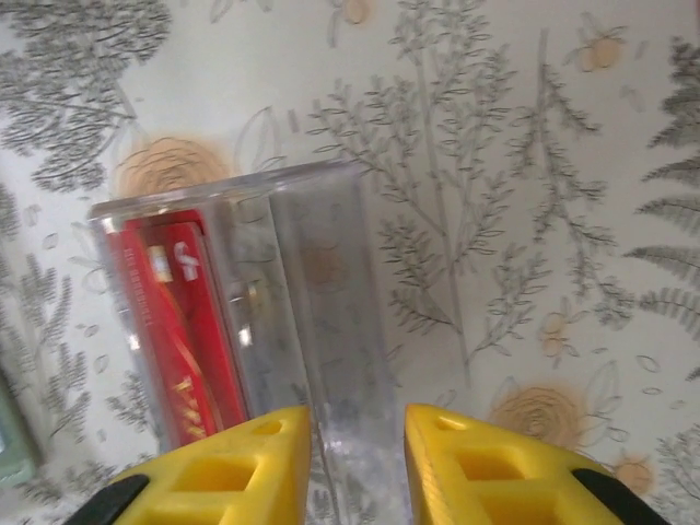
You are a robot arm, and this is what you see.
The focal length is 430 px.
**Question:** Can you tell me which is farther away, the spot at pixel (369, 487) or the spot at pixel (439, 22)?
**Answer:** Comparing the spot at pixel (439, 22) and the spot at pixel (369, 487), the more distant object is the spot at pixel (369, 487).

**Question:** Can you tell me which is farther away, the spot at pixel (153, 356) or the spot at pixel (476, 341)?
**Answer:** Comparing the spot at pixel (476, 341) and the spot at pixel (153, 356), the more distant object is the spot at pixel (476, 341).

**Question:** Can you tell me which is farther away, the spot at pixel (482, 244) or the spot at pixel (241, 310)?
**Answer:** Comparing the spot at pixel (241, 310) and the spot at pixel (482, 244), the more distant object is the spot at pixel (482, 244).

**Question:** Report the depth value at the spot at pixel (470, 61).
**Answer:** In this image, the depth of the spot at pixel (470, 61) is roughly 15.3 cm.

